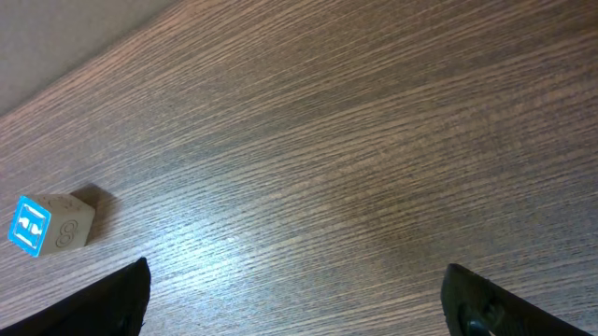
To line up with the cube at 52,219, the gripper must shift left.
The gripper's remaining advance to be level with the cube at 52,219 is 0.075 m.
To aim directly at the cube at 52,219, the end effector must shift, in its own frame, down.
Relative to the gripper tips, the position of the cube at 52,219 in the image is higher.
